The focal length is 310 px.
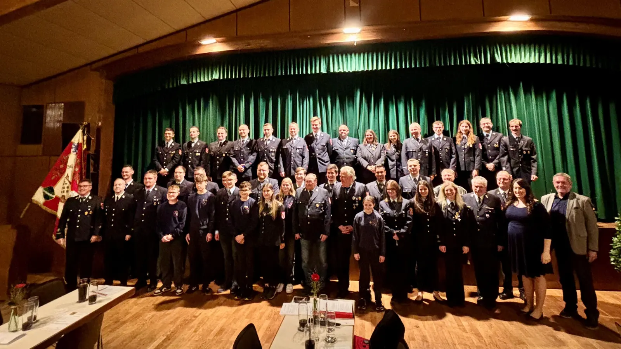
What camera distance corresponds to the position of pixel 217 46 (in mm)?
5383

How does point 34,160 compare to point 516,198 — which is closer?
point 516,198

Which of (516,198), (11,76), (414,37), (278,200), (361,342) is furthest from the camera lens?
(11,76)

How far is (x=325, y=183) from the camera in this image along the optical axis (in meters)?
5.12

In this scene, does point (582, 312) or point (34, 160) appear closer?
point (582, 312)

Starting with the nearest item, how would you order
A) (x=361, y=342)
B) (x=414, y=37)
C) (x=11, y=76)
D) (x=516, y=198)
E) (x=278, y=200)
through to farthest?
(x=361, y=342) → (x=516, y=198) → (x=278, y=200) → (x=414, y=37) → (x=11, y=76)

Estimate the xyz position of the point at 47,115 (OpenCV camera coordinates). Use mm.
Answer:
(-5260, -1178, 6180)

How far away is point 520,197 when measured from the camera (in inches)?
134

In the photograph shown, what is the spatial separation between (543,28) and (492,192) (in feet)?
9.24

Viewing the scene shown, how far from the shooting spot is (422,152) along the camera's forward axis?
197 inches

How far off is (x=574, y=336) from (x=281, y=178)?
13.8ft

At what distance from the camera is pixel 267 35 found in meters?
5.25

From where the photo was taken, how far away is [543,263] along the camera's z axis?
10.8 ft

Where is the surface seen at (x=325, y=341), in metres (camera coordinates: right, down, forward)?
(0.08, 0.94, 1.73)

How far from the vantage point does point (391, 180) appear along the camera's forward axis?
151 inches

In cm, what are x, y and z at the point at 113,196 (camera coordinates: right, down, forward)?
(-293, 33, 459)

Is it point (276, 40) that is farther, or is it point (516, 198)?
point (276, 40)

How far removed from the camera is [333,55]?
17.7 ft

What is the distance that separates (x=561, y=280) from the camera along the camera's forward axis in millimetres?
3469

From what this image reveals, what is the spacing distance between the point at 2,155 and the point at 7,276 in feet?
10.3

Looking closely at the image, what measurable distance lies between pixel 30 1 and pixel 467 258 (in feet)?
21.7

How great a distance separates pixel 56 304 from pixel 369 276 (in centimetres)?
296

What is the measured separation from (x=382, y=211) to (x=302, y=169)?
1.28 metres
